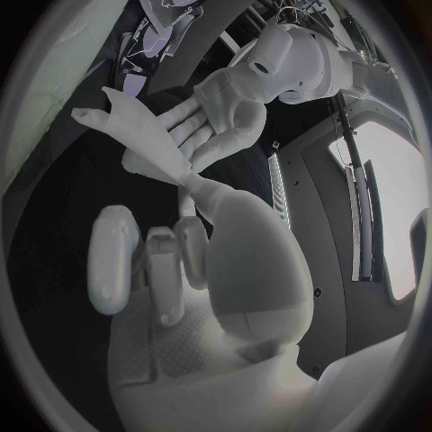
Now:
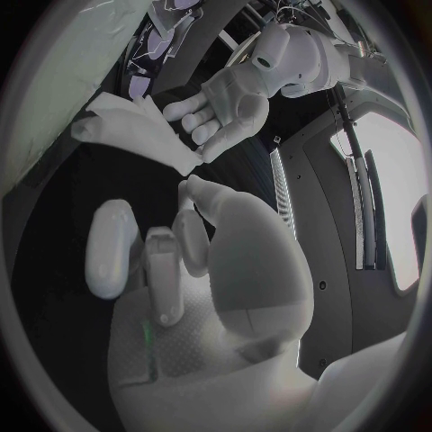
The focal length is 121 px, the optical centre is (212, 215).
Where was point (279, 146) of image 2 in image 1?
[277, 151]
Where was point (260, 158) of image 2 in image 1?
[258, 162]
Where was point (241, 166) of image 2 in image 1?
[239, 170]
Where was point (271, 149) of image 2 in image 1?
[269, 154]
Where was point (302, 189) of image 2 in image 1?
[300, 195]
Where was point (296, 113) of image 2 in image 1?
[296, 120]
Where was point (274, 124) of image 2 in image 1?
[273, 129]
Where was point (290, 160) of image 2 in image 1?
[288, 166]
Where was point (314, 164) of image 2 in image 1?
[312, 171]
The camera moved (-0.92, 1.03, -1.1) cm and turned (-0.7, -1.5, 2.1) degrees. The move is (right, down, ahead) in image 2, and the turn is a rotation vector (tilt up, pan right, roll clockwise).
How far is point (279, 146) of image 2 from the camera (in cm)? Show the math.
Match in image 1: (277, 151)
Lens distortion: too large to triangulate
Estimated depth ~ 231.5 cm
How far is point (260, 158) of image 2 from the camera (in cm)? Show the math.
Match in image 1: (258, 162)
Lens distortion: too large to triangulate
Estimated depth ~ 190.5 cm
